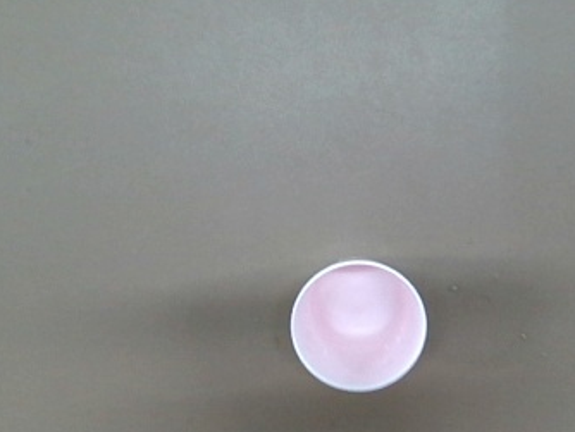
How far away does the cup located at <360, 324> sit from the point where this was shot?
17.4 in.
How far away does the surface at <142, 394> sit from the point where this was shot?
18.7 in.
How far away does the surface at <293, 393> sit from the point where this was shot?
18.3 in.
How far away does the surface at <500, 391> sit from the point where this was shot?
17.7 in.
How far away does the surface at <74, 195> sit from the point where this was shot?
18.2 in.
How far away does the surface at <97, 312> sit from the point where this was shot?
18.5 in.
